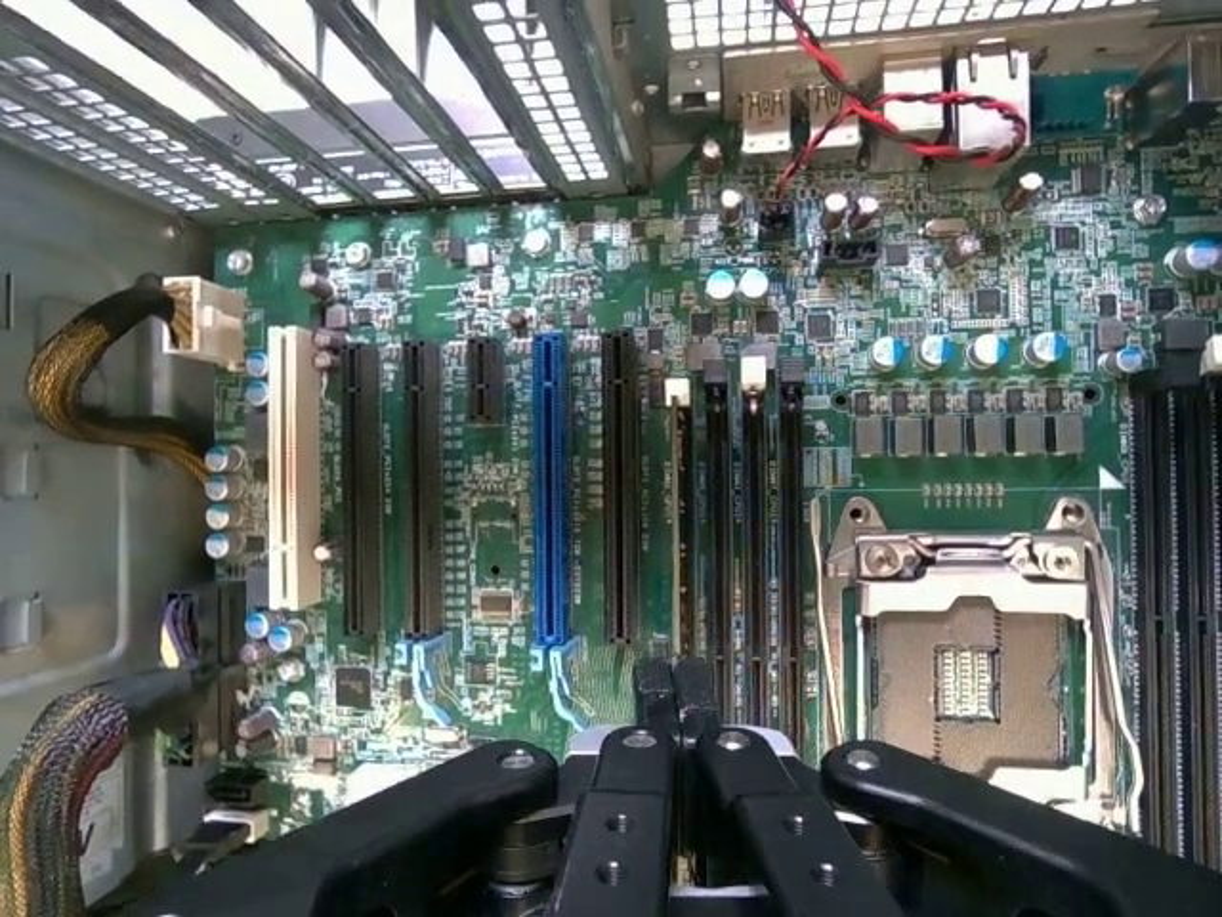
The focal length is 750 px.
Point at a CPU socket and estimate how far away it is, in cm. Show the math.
Position in the image: (965, 667)
Edge pixels: (827, 651), (1096, 653)
Apparent span = √((1096 − 827)² + (653 − 651)²) = 269 px
Physical span ≈ 6.9 cm
Distance = focal length × physical span ÷ apparent span = 750 × 6.9 ÷ 269 = 19.2 cm
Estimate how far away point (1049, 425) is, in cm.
20.1
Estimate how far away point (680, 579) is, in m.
0.217
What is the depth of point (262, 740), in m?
0.236
